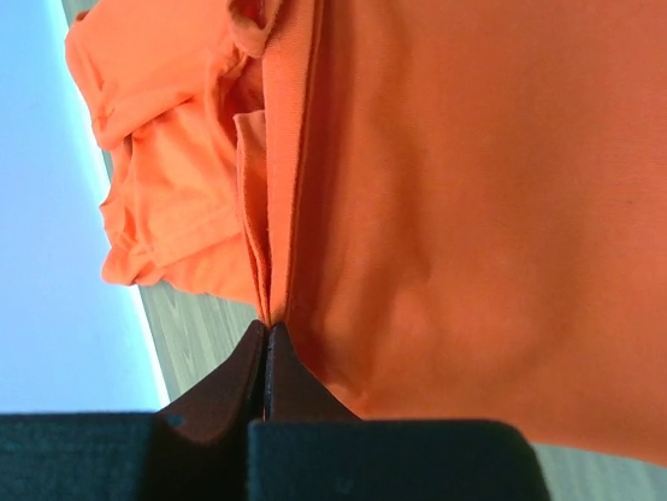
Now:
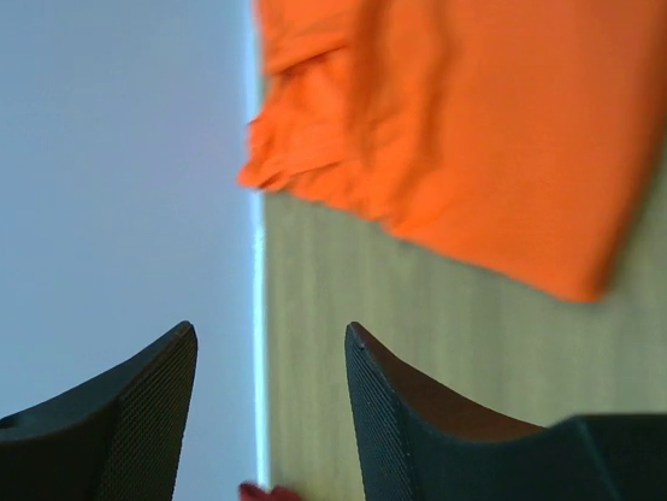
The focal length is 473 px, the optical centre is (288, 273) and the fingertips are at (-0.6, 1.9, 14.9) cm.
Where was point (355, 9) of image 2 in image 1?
[196, 51]
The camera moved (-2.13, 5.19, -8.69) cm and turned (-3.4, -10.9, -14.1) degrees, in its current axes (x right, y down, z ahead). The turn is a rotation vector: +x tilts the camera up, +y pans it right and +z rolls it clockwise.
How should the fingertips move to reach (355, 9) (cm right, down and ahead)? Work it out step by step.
Match in image 1: (196, 51)
Lens distortion: too large to triangulate
Depth by eye ≈ 32.0 cm
Right of the camera ≈ 4.6 cm
Down from the camera ≈ -18.1 cm
From the fingertips = (right, down, depth) - fingertips = (4.6, -18.1, 32.0) - (-0.6, 1.9, 14.9) = (5.2, -20.0, 17.1) cm
Between the fingers? no
